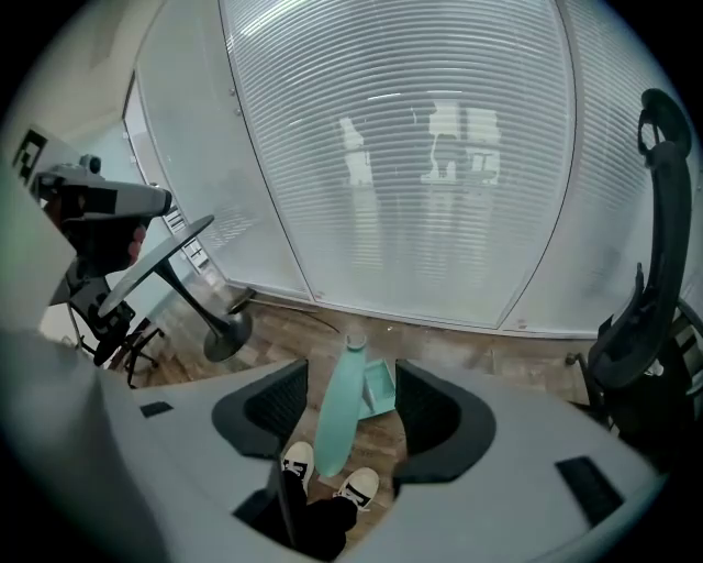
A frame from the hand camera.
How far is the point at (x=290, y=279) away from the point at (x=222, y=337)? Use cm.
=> It's about 65.7 cm.
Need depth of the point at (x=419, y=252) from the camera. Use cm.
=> About 64.1 cm.
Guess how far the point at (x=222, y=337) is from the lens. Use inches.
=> Roughly 38.2 in from the viewpoint.
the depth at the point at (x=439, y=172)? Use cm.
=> I'd estimate 42.7 cm.
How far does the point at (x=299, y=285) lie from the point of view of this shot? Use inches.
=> It's 43.4 in away.
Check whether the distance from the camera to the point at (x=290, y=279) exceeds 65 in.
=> no
